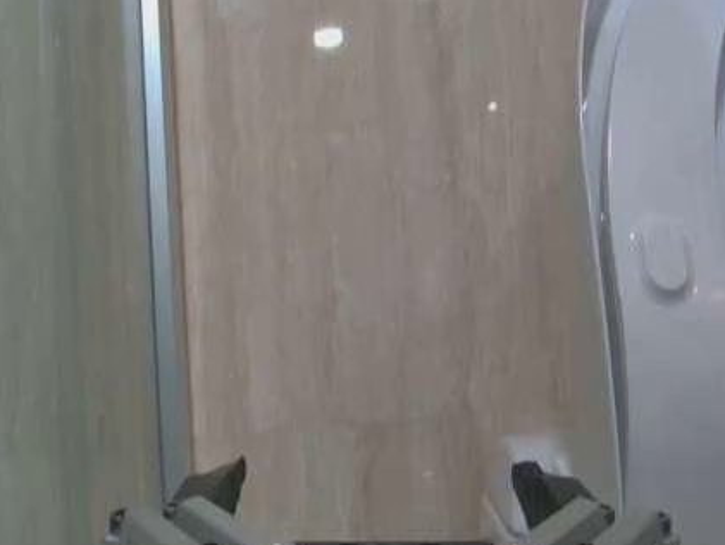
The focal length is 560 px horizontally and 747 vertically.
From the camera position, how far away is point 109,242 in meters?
0.587

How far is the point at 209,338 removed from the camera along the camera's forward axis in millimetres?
672

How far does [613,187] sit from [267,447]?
1.449ft

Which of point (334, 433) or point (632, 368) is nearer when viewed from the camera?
point (632, 368)

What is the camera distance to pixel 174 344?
2.166 feet

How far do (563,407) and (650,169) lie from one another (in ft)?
1.125

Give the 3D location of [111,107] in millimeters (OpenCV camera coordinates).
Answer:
(-275, -134, 608)

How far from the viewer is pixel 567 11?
2.466ft

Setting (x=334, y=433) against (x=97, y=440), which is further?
(x=334, y=433)

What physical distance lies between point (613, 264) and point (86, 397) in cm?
47.2

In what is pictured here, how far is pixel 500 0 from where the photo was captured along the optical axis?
745mm

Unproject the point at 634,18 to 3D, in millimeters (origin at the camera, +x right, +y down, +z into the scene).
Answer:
(228, -160, 478)

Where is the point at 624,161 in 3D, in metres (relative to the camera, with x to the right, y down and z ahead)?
(0.188, -0.060, 0.407)

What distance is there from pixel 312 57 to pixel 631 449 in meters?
0.527

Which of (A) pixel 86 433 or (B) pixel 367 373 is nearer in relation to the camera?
(A) pixel 86 433

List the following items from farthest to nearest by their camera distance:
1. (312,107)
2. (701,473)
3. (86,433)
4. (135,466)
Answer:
(312,107) > (135,466) > (86,433) > (701,473)

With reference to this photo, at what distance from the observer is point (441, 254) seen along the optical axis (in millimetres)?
699

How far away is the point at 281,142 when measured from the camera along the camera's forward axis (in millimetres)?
706

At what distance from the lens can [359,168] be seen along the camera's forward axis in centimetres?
70.7

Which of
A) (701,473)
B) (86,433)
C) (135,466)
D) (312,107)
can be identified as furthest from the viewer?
(312,107)

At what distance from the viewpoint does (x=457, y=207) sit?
2.320 feet

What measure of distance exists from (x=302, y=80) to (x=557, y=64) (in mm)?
335

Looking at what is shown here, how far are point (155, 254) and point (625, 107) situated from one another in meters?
0.497
